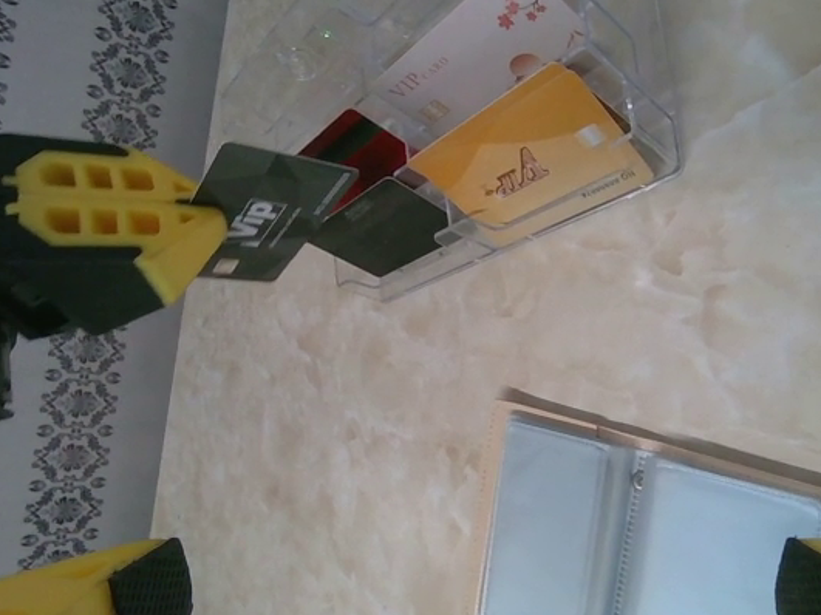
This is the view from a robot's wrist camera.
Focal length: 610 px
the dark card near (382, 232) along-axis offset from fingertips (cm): 24
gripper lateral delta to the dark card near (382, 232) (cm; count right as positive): -5
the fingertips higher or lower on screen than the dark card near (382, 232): lower
